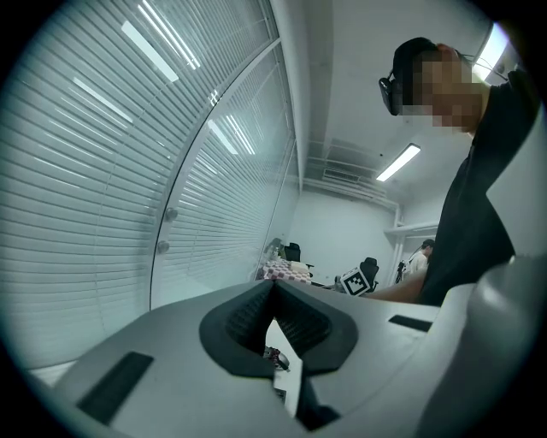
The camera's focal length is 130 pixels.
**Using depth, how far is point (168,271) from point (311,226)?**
4.143 meters

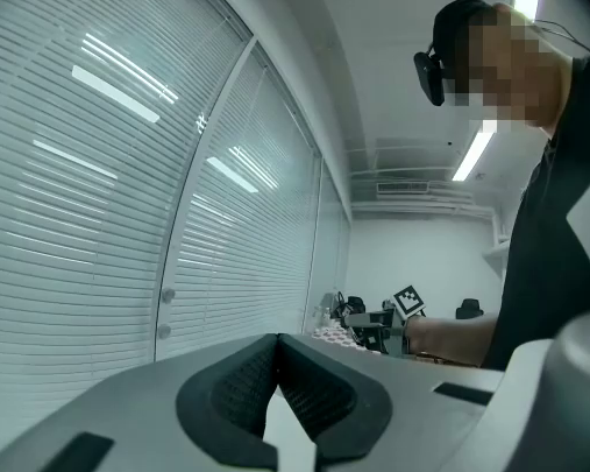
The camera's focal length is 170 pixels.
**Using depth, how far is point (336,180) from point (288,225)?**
1.709 meters

